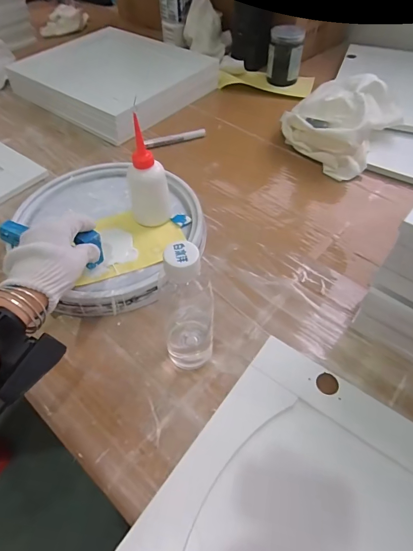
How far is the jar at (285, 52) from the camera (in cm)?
86.1
